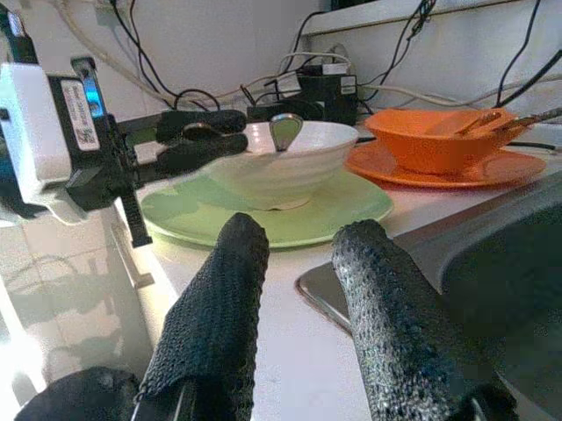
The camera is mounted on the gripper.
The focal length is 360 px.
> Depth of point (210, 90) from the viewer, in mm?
780 mm
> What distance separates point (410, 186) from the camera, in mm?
386 mm
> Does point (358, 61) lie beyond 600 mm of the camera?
Yes
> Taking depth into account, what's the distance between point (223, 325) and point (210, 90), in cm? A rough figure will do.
78 cm
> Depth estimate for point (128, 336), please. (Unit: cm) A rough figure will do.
90 cm
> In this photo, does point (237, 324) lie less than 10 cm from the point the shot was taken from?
Yes
